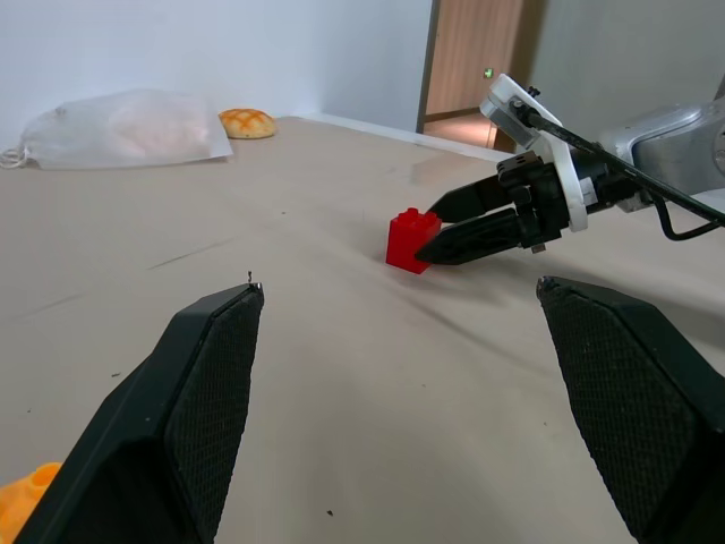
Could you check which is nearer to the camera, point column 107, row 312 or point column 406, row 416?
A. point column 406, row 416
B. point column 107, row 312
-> A.
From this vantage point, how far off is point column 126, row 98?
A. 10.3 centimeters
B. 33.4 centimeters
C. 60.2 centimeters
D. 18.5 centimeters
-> C.
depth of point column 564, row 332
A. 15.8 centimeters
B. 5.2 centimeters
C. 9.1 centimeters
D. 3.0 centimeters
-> C.
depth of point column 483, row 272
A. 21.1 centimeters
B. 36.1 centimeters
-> B.
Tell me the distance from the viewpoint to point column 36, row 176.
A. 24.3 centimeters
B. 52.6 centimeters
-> B.
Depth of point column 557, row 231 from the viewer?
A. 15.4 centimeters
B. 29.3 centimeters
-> B.
